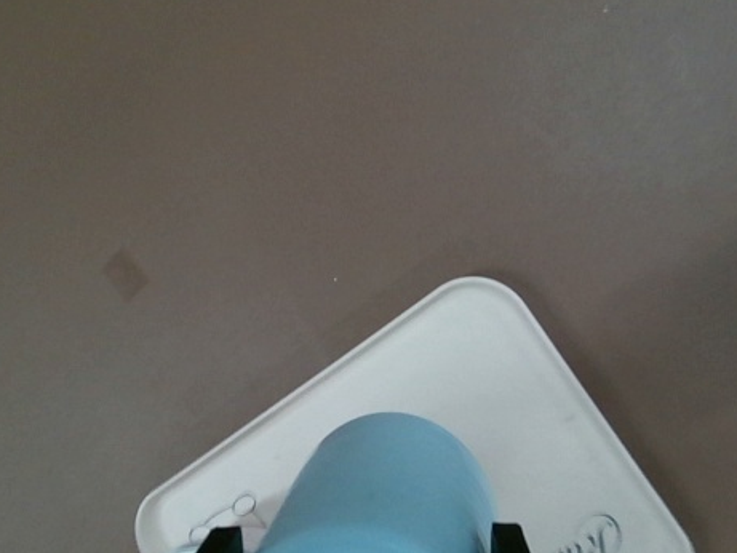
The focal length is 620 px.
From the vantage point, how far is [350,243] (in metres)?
0.369

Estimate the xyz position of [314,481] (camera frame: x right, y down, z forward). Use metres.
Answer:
(-0.014, 0.053, 0.158)

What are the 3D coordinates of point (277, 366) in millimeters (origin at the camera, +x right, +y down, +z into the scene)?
(-56, 57, 386)

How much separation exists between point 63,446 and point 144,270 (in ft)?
0.467

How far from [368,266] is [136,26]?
0.211 m

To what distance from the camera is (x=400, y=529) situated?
128mm

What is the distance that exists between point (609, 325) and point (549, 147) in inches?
4.00

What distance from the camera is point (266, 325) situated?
38.7 cm

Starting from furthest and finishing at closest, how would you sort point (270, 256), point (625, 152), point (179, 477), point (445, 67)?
point (179, 477)
point (270, 256)
point (445, 67)
point (625, 152)

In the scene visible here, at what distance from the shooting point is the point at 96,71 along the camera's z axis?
1.356ft

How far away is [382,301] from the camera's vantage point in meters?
0.365

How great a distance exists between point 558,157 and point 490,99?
4.9 cm

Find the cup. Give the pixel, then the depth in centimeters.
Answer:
(368, 552), 12.3 centimeters

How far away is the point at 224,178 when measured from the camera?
39.1cm

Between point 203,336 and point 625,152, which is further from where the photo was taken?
point 203,336

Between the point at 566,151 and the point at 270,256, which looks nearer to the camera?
the point at 566,151

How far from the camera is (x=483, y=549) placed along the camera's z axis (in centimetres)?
14.6

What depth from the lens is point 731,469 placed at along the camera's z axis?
312mm
